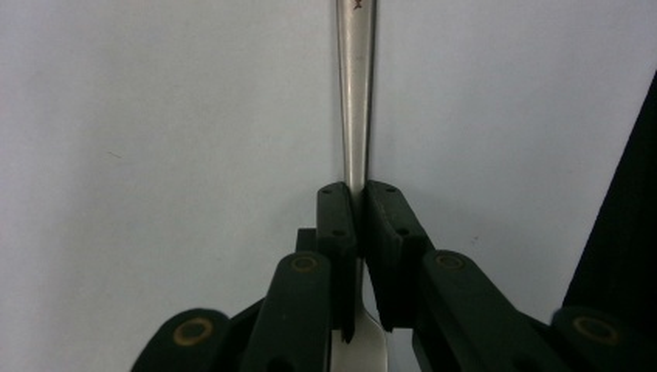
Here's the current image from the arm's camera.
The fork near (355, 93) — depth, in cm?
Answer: 9.9 cm
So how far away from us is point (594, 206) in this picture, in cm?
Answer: 10.8 cm
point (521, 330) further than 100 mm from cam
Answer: No
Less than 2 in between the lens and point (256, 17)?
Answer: No
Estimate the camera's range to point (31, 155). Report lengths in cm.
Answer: 11.2 cm
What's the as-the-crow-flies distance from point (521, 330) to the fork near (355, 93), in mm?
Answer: 73 mm
